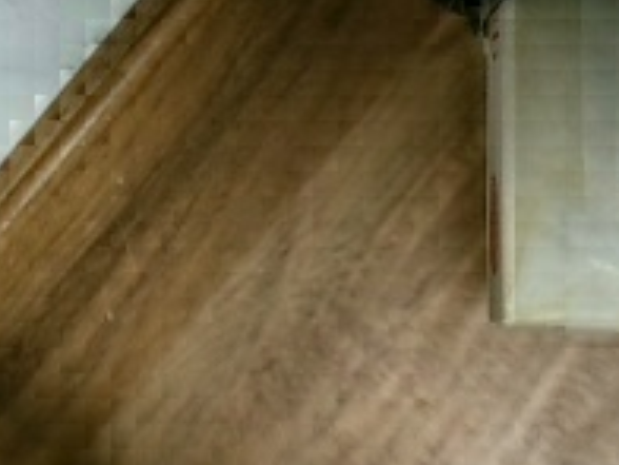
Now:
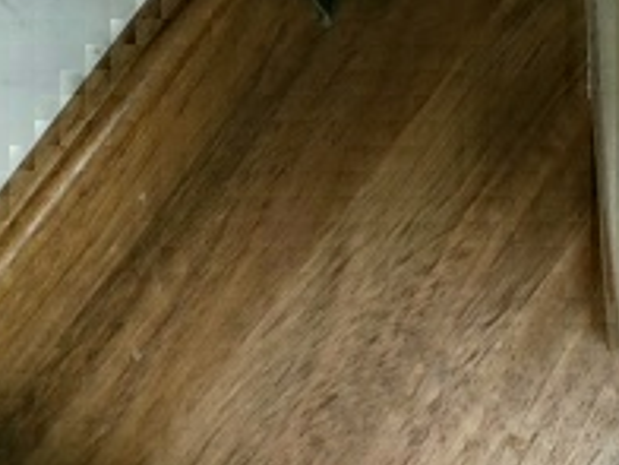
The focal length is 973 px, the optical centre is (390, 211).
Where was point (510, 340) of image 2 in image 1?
[423, 320]
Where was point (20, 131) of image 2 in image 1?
[19, 109]
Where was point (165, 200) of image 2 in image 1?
[140, 185]
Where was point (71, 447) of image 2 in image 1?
[51, 391]
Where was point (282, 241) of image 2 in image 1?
[238, 226]
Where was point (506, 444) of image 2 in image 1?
[416, 406]
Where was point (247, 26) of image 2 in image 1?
[217, 36]
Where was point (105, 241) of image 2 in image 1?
[87, 217]
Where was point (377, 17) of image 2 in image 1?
[329, 35]
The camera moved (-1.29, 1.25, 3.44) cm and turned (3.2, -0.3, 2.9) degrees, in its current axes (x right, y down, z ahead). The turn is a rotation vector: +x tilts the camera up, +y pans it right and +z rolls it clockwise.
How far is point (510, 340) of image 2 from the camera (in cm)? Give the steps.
Same point in image 1: (423, 320)
Lens distortion: small
With the camera's turn undone = (423, 320) rotated by (-3.2, 0.3, -2.9) degrees = (435, 373)
Parallax in x = 435 - 510 = -75 px
Pixels from centre = 435 - 390 = 45 px
Depth = (focal length × move right - pixels from centre × move ahead) / parallax = (973 × (-1.29) - 45 × 3.44) / (-75) = (-1255.17 - 154.8) / (-75) = -1409.97 / (-75) = 18.8 cm
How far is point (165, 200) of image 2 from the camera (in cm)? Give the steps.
Same point in image 1: (140, 185)
Lens distortion: small
With the camera's turn undone = (140, 185) rotated by (-3.2, 0.3, -2.9) degrees = (146, 252)
Parallax in y = 252 - 200 = 52 px
Pixels from centre = 252 - 211 = 41 px
Depth = (focal length × move down - pixels from centre × move ahead) / parallax = (973 × 1.25 - 41 × 3.44) / 52 = (1216.25 - 141.04) / 52 = 1075.21 / 52 = 20.7 cm
